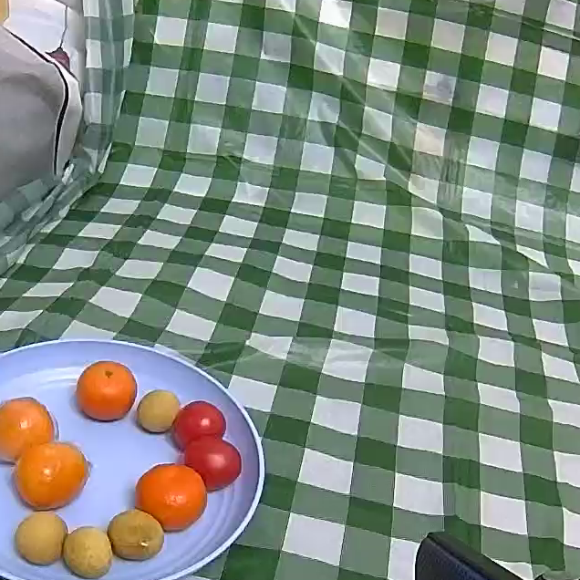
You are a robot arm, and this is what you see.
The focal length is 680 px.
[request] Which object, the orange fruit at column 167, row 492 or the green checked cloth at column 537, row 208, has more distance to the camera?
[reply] The green checked cloth.
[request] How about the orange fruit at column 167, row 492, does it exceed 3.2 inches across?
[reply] No.
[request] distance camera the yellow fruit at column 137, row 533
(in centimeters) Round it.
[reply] 34 centimeters.
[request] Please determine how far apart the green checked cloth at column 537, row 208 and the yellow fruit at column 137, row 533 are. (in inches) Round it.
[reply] 22 inches.
